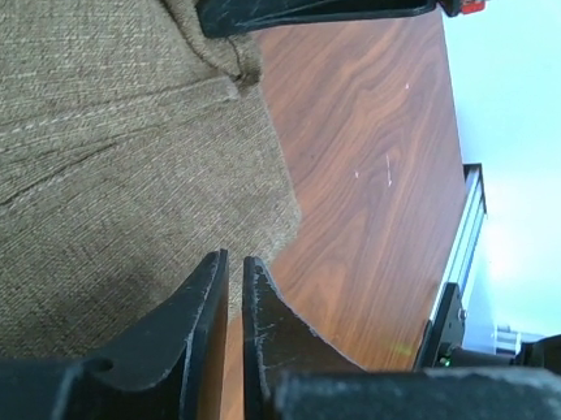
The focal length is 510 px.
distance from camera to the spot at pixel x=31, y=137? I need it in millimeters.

122mm

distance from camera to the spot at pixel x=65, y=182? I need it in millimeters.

135mm

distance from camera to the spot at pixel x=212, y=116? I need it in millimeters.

194mm

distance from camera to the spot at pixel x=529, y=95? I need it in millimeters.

574mm

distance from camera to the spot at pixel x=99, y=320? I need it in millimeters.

145mm

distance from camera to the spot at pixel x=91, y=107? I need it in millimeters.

138mm

